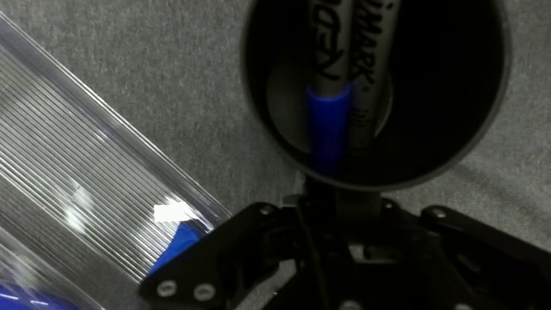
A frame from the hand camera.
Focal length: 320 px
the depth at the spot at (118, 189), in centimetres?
20.7 cm.
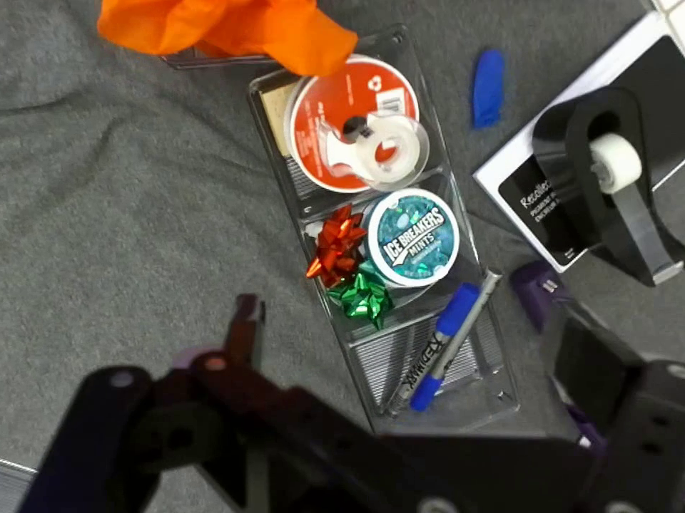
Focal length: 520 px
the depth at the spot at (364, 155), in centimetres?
39.6 cm.
